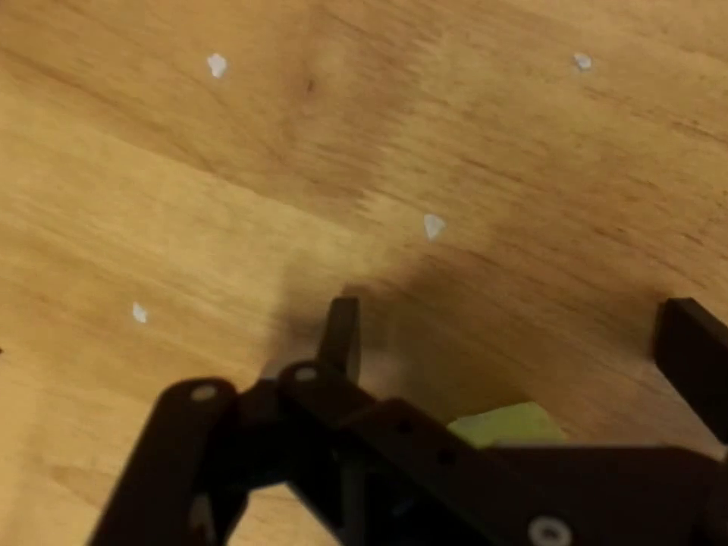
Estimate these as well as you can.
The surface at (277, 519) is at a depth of 18.5 cm.
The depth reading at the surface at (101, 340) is 17.9 cm.
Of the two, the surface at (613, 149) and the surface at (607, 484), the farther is the surface at (613, 149).
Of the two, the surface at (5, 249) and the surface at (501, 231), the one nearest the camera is the surface at (501, 231).
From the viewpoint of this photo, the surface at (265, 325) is 17.0 cm away.
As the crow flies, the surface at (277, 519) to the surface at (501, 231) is 11.8 cm.
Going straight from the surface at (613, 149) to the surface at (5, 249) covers 17.8 cm.
